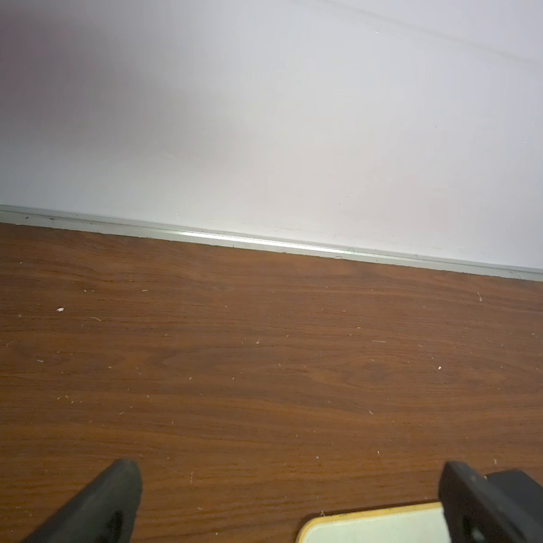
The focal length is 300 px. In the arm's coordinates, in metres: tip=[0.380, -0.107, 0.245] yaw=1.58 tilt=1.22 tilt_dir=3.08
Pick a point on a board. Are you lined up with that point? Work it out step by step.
Board: at (371, 521)
Where the gripper would land if lowered straight down: below the image
Offset right in the image ≈ 0.121 m
Offset up in the image ≈ 0.017 m
Image right, in the arm's axes = (cos(yaw), sin(yaw)) = (cos(1.58), sin(1.58)) = (-0.009, 1.000)
Image up, in the arm's axes = (-sin(yaw), cos(yaw)) = (-1.000, -0.009)
Move = offset right × image right + offset up × image up = 0.121 × (-0.009, 1.000) + 0.017 × (-1.000, -0.009) = (-0.018, 0.121) m
Target = tip + move = (0.380, -0.107) + (-0.018, 0.121) = (0.362, 0.014) m
Distance to move = √((-0.018)² + 0.121²) = 0.122 m
Lined up (within 0.02 m)? 0.122 ≥ 0.02, so no
